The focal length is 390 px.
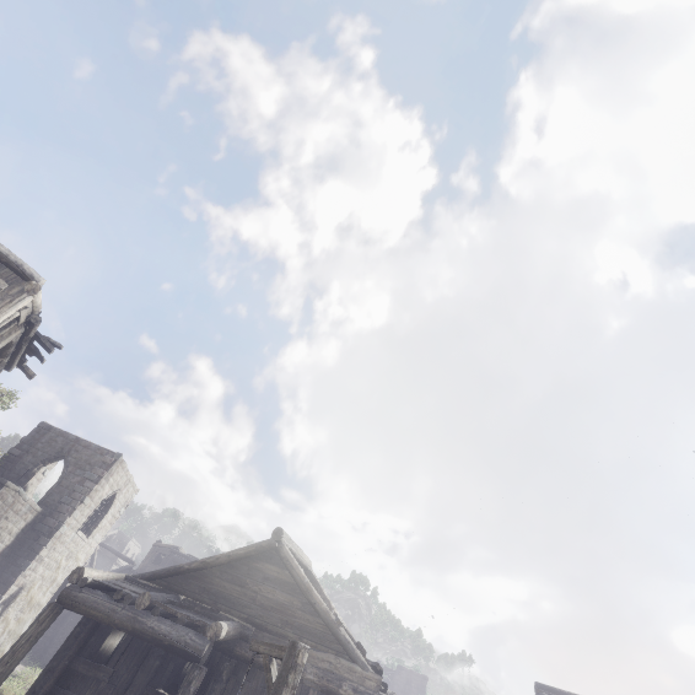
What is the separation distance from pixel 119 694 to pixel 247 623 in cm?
359

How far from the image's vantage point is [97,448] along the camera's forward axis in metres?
26.7

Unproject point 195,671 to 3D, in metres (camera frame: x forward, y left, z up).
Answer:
(10.13, 3.73, -8.01)

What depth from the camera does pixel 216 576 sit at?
1366cm

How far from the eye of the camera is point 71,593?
1135cm

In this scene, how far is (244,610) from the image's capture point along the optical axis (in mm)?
13006

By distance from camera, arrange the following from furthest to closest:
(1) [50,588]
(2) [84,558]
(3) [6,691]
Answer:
(2) [84,558], (1) [50,588], (3) [6,691]

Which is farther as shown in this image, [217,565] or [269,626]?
[217,565]

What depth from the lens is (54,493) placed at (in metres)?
24.6

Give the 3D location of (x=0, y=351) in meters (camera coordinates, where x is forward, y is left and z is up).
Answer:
(14.06, 11.97, -0.13)

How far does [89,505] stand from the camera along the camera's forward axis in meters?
25.4

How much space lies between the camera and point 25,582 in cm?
2243

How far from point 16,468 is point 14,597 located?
281 inches

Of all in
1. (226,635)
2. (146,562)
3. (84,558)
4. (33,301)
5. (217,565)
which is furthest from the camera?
(146,562)

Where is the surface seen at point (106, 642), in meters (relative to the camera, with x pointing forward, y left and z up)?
(13.52, 7.90, -9.69)

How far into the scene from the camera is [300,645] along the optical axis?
7113 millimetres

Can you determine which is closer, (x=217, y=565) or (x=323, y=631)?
(x=323, y=631)

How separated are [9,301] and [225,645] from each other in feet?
39.0

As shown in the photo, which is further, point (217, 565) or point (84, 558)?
point (84, 558)

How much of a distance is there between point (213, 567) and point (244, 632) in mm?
2339

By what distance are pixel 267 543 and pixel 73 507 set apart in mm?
17201

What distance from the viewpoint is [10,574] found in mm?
21789

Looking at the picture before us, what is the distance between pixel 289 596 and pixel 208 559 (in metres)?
3.08
